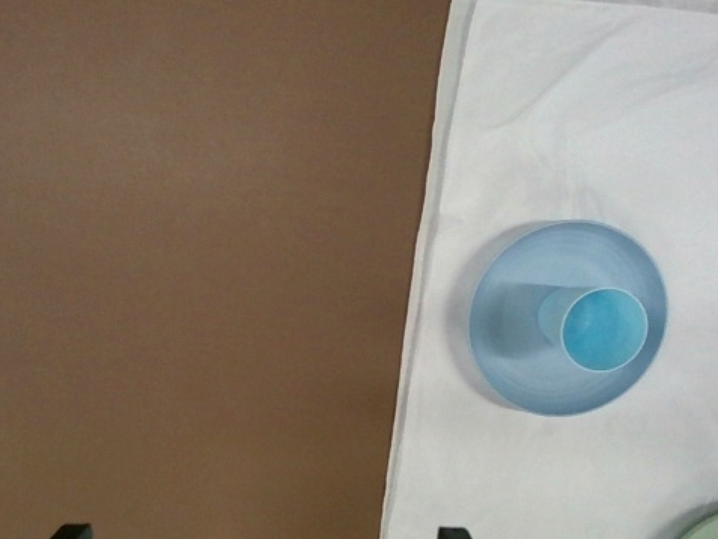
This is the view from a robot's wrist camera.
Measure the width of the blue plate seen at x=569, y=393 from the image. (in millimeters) About 197 mm
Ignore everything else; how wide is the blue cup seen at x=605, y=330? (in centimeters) About 9.5 cm
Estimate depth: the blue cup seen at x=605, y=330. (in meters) About 0.546 m
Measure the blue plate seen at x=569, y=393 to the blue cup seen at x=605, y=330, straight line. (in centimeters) About 8.6 cm
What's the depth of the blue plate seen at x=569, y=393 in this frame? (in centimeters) About 60.2 cm
